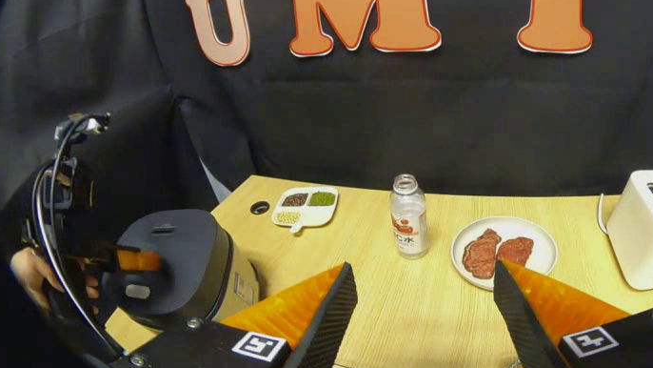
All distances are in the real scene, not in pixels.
The spot at [302, 136] and the spot at [472, 107] sit about 46.2 centimeters from each other.
Measured from the camera, the spot at [432, 229] is 60.8 centimeters away.
Of the spot at [472, 107] and the spot at [302, 136], the one farther from the camera is the spot at [302, 136].
Of the spot at [240, 240] and the spot at [409, 86], the camera is closer to the spot at [409, 86].
The spot at [355, 63] sits 63.0 centimeters from the camera.
